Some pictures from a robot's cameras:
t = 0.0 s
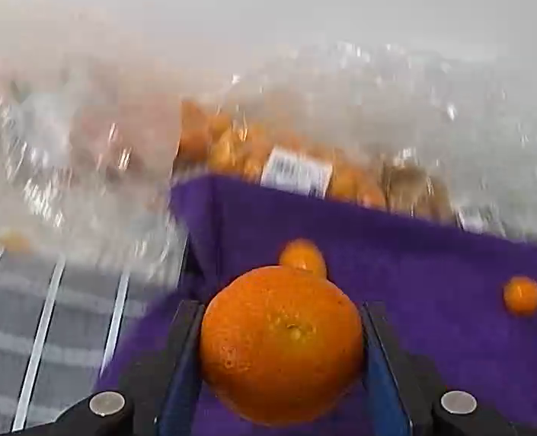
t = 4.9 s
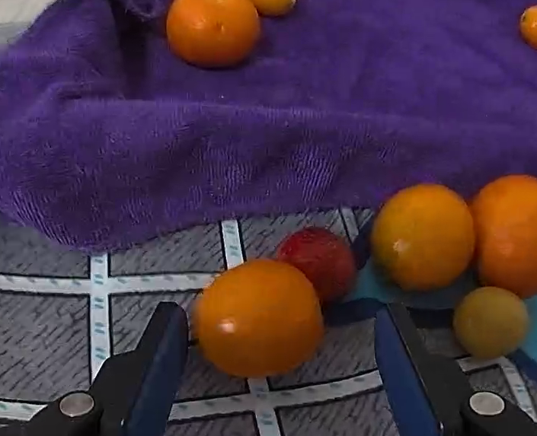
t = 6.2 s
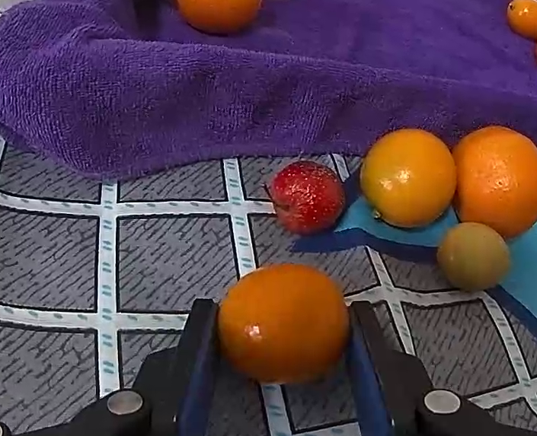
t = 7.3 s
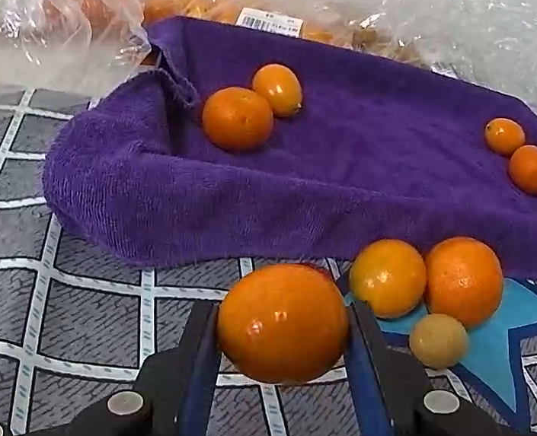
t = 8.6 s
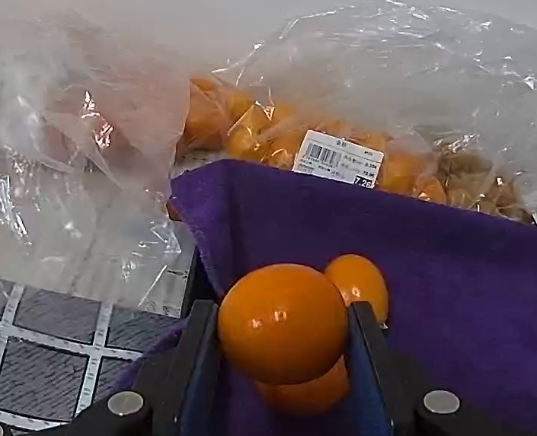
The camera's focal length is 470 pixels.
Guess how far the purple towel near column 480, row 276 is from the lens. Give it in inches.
~11.2 inches
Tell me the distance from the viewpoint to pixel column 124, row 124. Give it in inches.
~9.9 inches
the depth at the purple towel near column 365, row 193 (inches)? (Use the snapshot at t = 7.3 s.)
~8.0 inches
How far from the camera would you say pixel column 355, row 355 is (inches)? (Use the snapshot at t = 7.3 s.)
~4.0 inches
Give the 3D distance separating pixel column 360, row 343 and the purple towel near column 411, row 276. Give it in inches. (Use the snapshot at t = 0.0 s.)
~11.1 inches
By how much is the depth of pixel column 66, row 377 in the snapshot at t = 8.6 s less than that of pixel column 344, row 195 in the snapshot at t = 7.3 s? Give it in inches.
1.1 inches
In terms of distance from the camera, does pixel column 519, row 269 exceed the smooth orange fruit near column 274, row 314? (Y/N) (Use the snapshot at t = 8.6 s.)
Y
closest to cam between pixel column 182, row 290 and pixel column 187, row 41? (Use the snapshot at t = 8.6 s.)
pixel column 182, row 290
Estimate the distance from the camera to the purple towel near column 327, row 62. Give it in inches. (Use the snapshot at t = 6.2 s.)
~5.9 inches
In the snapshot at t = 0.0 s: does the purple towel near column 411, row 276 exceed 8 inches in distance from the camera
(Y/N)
Y
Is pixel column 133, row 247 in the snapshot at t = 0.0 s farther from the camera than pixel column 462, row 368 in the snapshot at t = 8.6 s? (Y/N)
Y
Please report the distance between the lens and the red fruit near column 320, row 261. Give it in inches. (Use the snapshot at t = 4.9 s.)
~5.1 inches
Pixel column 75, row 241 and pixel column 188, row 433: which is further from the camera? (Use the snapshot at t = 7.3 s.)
pixel column 75, row 241
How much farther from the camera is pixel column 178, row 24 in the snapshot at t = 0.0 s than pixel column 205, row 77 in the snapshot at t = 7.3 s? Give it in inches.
4.7 inches
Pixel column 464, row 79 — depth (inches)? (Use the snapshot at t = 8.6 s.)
~14.0 inches
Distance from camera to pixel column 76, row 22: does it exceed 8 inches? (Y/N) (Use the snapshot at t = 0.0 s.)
Y
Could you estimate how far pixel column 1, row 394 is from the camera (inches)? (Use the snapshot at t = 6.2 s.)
~3.9 inches
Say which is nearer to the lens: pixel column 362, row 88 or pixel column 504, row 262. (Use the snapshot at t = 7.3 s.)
pixel column 504, row 262
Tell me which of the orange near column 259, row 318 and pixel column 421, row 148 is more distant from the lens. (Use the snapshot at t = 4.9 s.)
pixel column 421, row 148
